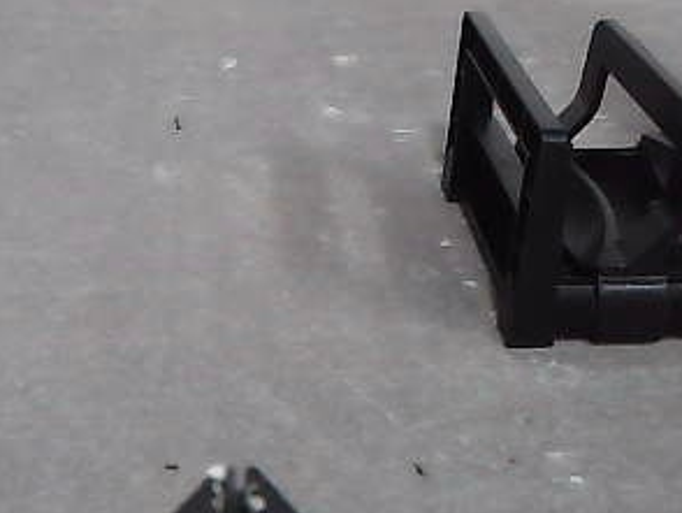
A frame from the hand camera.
Question: how far is the spot at pixel (590,203) from the spot at pixel (502,29) in real life
Answer: I'd say 26.7 cm.

Question: Could you estimate how far the spot at pixel (151,451) is from the camera?
Answer: 30.8 cm from the camera.

Question: Depth order question: does the spot at pixel (386,293) come after the spot at pixel (247,40) going away from the camera?
Answer: no

Question: Now determine: the spot at pixel (284,103) or the spot at pixel (502,29), which is farther from the camera?
Answer: The spot at pixel (502,29) is more distant.

Question: Is the spot at pixel (590,203) at less than 20 cm from the camera?
Answer: no

Question: Along the viewing direction, how far away is the spot at pixel (281,391)?
Answer: The depth is 33.8 cm.

